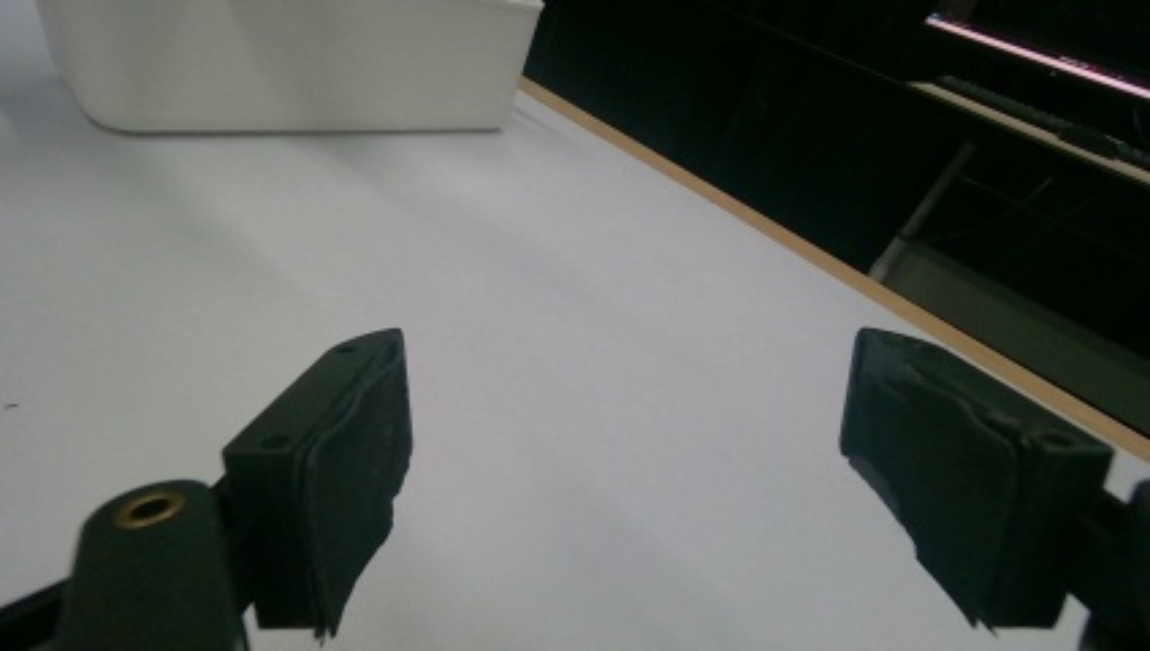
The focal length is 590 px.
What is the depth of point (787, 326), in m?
0.348
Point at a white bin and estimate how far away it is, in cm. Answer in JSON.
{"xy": [174, 63], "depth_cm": 28.8}
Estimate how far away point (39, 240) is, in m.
0.222
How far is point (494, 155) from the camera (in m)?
0.421
